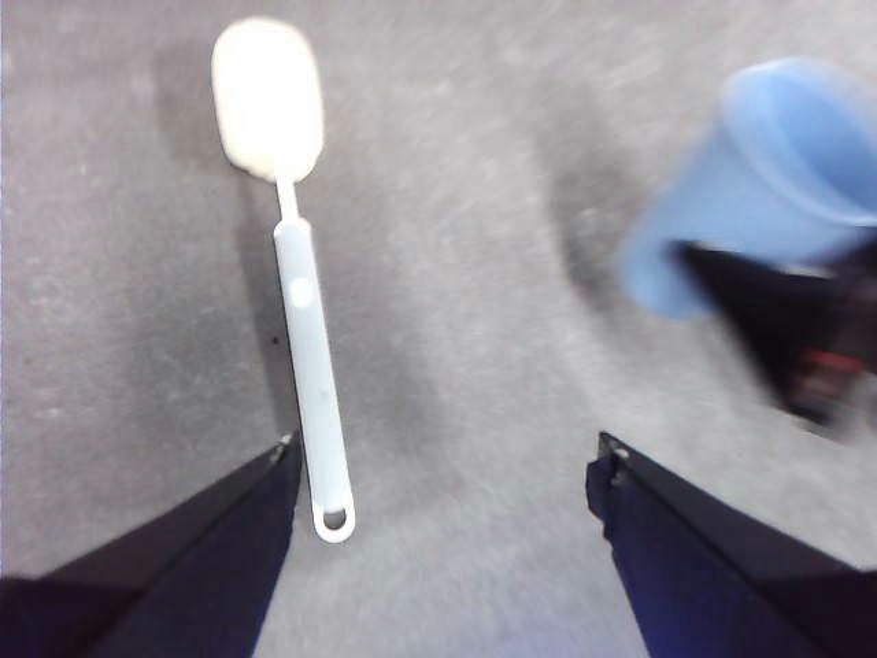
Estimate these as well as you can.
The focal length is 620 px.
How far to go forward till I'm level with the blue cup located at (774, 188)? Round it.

15 cm

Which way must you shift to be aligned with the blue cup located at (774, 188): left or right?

right

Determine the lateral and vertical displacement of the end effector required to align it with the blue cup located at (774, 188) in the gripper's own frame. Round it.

right 13 cm, up 4 cm

